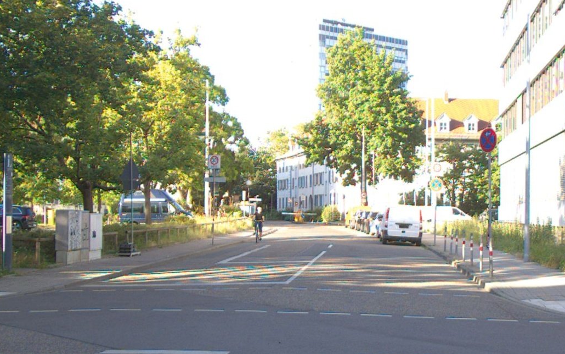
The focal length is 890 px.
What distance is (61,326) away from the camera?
12782 millimetres

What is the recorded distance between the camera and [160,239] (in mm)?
37261

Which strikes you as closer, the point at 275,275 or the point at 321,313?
the point at 321,313

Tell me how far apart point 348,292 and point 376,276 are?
4.35 meters

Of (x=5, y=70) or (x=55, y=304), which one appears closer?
(x=55, y=304)

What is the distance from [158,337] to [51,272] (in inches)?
513

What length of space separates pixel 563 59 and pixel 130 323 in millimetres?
34090

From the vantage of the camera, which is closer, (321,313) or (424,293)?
(321,313)

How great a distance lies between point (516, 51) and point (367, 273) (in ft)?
137

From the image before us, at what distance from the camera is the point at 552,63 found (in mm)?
45394

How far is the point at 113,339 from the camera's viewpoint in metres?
11.2

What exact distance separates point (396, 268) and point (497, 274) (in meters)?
3.96

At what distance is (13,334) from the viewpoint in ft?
39.0

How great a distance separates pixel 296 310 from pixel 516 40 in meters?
49.5

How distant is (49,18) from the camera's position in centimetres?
2733

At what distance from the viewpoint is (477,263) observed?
1030 inches

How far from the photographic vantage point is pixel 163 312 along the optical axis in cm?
1404

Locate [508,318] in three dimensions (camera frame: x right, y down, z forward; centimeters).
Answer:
(357, 212, 1378)

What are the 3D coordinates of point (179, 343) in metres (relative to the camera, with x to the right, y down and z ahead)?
(-1.24, 1.90, 10.64)

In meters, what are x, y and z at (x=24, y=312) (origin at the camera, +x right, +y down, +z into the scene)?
(-4.22, 2.11, 14.69)

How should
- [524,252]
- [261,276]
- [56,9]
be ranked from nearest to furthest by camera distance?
1. [261,276]
2. [56,9]
3. [524,252]

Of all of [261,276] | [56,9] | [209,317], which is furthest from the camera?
[56,9]

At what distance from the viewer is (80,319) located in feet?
43.9
